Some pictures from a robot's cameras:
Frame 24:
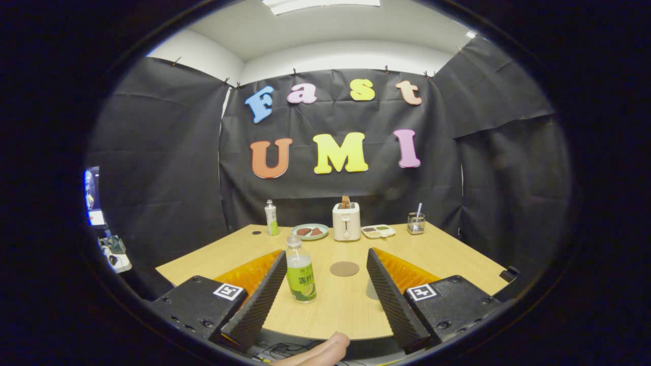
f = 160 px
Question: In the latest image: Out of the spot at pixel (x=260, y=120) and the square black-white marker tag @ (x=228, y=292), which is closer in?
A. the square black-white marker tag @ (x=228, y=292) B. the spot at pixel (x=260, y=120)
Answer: A. the square black-white marker tag @ (x=228, y=292)

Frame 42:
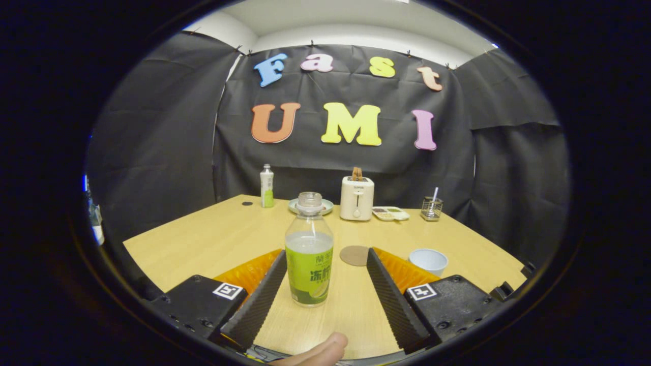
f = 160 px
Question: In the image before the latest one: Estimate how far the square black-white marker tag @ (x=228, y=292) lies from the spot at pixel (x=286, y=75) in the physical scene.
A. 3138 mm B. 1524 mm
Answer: B. 1524 mm

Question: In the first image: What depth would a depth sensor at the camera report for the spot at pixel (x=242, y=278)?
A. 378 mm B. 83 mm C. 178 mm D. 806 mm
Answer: B. 83 mm

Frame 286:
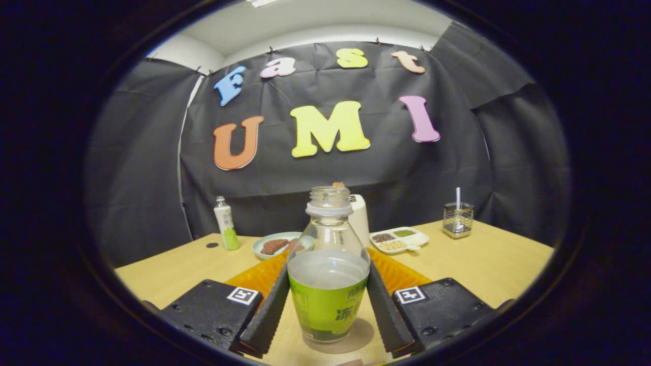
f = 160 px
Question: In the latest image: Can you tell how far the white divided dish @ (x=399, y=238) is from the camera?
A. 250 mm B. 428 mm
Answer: B. 428 mm

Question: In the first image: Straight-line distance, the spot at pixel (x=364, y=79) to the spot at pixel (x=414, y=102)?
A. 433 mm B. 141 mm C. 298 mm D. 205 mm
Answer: A. 433 mm

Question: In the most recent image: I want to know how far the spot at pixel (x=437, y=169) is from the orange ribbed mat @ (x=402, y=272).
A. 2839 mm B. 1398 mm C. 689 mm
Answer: C. 689 mm

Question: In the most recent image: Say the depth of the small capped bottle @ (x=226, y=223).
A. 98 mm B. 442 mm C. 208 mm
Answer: B. 442 mm

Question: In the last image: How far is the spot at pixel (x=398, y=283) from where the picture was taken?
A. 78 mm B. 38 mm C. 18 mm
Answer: A. 78 mm

